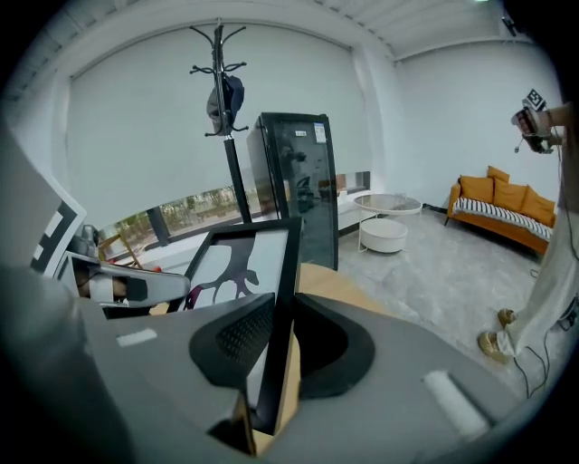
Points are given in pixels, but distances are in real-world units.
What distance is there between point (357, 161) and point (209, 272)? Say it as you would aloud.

one hundred eighty-two centimetres

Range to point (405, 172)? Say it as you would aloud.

one hundred sixty-two centimetres

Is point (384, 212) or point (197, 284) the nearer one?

point (197, 284)

